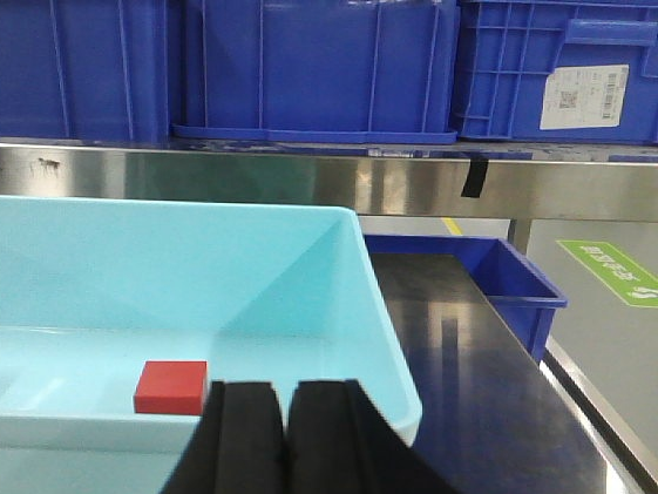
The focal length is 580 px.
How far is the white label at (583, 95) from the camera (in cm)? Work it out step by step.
Real span ≈ 7.0 cm
Edges: (583, 66), (585, 128)
Apparent span = sqrt((585 - 583)^2 + (128 - 66)^2) = 62 px
Distance from the camera = focal length * real span / apparent span = 580 * 7.0 / 62 = 65.5 cm
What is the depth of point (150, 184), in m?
0.557
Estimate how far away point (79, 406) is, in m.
0.339
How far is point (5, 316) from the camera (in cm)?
42.3
